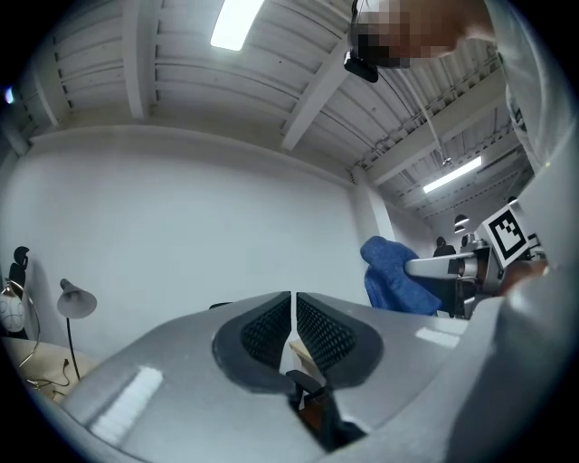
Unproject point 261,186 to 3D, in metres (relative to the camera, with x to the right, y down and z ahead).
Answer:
(-0.309, -0.465, 1.382)

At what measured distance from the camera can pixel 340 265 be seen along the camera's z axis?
4.909ft

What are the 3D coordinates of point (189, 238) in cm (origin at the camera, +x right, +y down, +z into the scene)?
(-77.6, 5.8, 91.2)

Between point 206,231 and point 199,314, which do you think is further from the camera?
point 206,231

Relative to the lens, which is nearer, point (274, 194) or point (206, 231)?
point (206, 231)

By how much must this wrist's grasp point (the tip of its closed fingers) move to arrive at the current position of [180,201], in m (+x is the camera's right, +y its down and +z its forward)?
(-0.930, -0.302, 0.843)

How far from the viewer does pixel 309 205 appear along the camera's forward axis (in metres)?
1.600

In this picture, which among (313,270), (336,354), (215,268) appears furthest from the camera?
(313,270)

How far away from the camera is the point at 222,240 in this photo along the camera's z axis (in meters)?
1.025

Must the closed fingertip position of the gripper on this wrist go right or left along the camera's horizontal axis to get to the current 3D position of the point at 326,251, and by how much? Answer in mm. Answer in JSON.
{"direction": "right", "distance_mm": 387}

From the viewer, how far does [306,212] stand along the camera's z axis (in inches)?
60.45

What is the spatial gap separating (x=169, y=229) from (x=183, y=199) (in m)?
0.281

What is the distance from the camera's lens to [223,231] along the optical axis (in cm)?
105.4

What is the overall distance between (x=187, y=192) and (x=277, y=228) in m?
0.880

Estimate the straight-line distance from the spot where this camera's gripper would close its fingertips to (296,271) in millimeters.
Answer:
1165

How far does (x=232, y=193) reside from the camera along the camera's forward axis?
1208 mm

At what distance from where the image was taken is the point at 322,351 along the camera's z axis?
0.243 ft

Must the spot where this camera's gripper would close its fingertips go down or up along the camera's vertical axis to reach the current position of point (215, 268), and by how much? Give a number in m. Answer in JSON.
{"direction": "down", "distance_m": 0.229}

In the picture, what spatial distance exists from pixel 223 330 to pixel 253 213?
1236 mm

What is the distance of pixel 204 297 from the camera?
823 mm

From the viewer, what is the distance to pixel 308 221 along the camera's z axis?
150.6 centimetres

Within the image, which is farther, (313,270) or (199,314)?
(313,270)

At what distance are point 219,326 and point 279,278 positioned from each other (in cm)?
113.5

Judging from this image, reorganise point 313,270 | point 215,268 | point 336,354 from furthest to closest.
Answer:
point 313,270
point 215,268
point 336,354

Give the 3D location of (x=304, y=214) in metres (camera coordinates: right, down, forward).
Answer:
(0.157, -0.179, 1.509)

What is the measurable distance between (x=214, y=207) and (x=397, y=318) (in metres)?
1.272

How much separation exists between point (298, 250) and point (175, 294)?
1082mm
